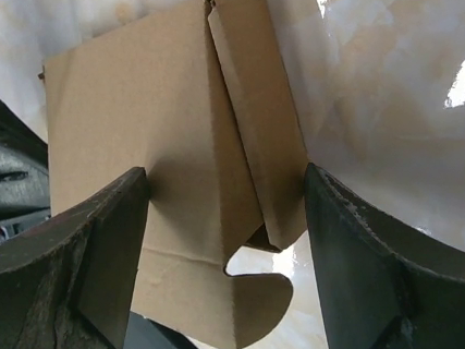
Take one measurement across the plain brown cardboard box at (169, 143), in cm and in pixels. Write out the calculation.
Physical size ≈ 11.1 cm
Opposite edges: (139, 21), (220, 348)
Size in the image = √((220 − 139)² + (348 − 21)²) = 337 px
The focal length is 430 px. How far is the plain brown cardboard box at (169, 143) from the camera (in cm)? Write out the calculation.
Distance from the camera = focal length × physical size / size in the image = 430 × 11.1 / 337 = 14.2 cm
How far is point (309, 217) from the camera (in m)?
0.138
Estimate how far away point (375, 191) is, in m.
0.141
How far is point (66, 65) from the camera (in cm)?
19.3
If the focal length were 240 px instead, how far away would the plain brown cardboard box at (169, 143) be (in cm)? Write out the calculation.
Distance from the camera = focal length × physical size / size in the image = 240 × 11.1 / 337 = 7.9 cm
